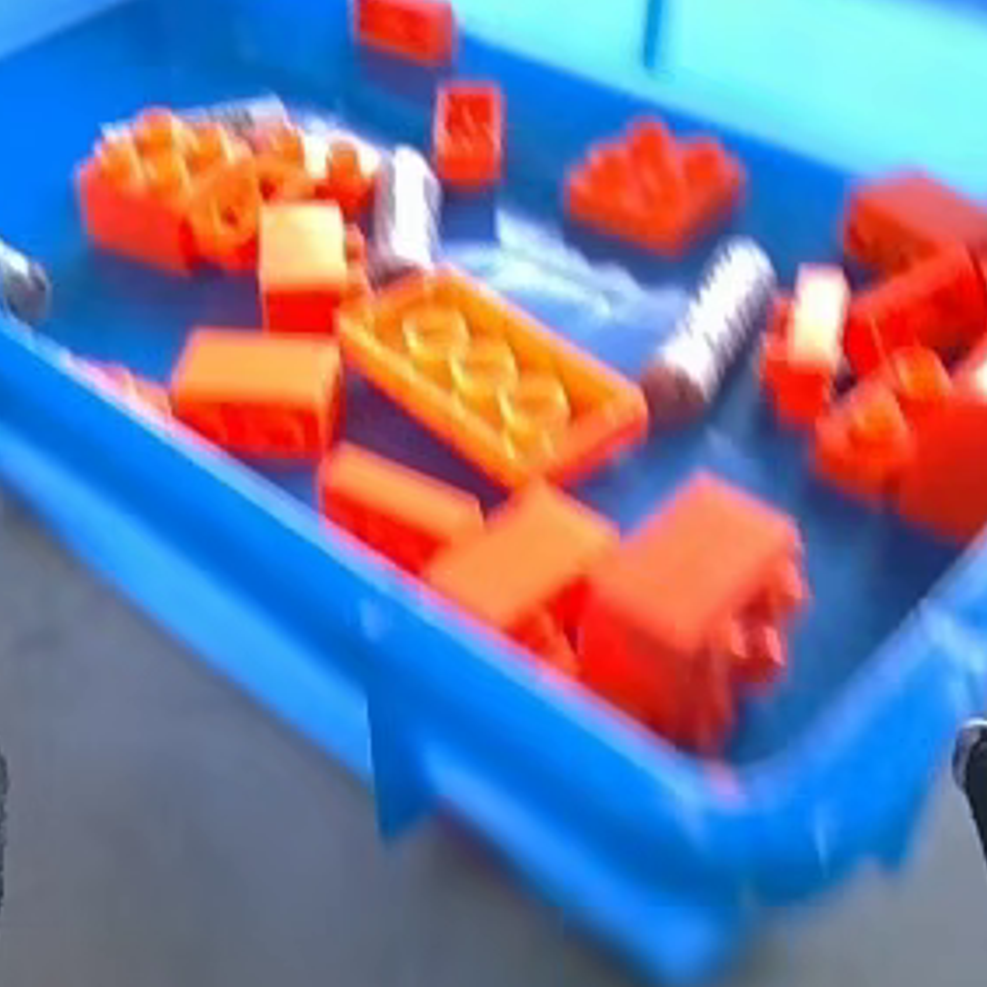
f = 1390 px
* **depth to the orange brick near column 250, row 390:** 26 centimetres
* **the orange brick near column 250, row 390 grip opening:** 3 centimetres
